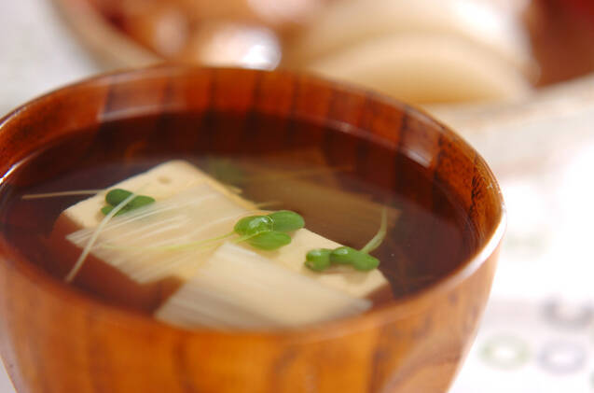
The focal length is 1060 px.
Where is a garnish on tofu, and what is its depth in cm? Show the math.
Pixel: (120, 197)
Endpoints: (105, 202), (154, 199)
Size in pixels = sqrt((154 - 105)^2 + (202 - 199)^2) = 49 px
True size ≈ 1.2 cm
Distance = focal length * true size / size in pixels = 1060 * 1.2 / 49 = 26.0 cm
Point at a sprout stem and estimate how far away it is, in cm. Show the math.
Pixel: (95, 237)
Endpoints: (65, 280), (132, 192)
Size in pixels = sqrt((132 - 65)^2 + (280 - 192)^2) = 111 px
True size ≈ 2.4 cm
Distance = focal length * true size / size in pixels = 1060 * 2.4 / 111 = 22.9 cm
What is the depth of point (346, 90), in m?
0.29
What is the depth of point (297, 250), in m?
0.24
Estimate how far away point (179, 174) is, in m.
0.27
